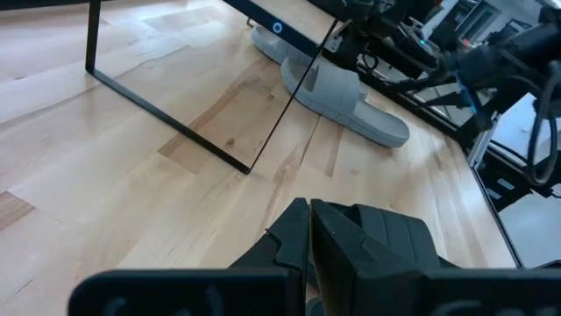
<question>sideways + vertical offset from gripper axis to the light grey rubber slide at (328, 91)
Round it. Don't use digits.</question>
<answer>right: seven centimetres, then up: zero centimetres</answer>
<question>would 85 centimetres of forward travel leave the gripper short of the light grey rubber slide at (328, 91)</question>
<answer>no</answer>
